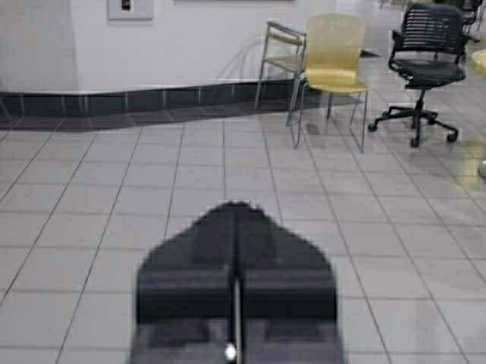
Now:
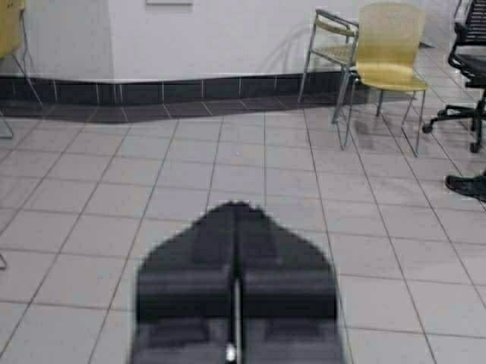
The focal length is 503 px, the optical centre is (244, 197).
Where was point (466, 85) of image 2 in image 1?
[406, 86]
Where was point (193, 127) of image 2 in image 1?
[156, 133]
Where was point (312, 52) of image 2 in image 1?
[265, 61]
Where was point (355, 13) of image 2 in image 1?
[302, 24]
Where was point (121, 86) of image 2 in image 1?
[85, 97]
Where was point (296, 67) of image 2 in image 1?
[251, 76]
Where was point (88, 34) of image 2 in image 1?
[53, 49]
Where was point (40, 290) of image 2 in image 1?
[17, 280]
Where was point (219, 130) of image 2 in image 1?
[181, 135]
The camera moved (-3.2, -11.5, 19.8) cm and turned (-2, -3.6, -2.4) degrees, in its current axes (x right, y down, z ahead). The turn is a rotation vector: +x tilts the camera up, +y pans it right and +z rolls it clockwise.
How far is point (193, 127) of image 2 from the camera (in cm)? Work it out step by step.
Same point in image 1: (156, 133)
Lens distortion: small
Without the rotation = (156, 133) rotated by (2, 3.6, 2.4) degrees = (191, 113)
Disparity in y = 113 - 127 = -14 px
Pixels from centre = 113 - 197 = -84 px
Depth = (focal length * move down - pixels from centre * move ahead) / disparity = (503 * (-11.5) - (-84) * 19.8) / (-14) = (-5784.5 - (-1663.2)) / (-14) = -4121.3 / (-14) = 294.4 cm
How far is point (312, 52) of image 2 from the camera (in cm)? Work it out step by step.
Same point in image 1: (265, 61)
Lens distortion: small
Without the rotation = (265, 61) rotated by (2, 3.6, 2.4) degrees = (303, 43)
Disparity in x = 303 - 312 = -9 px, too small to triangulate
Depth by eye ~ 318.7 cm
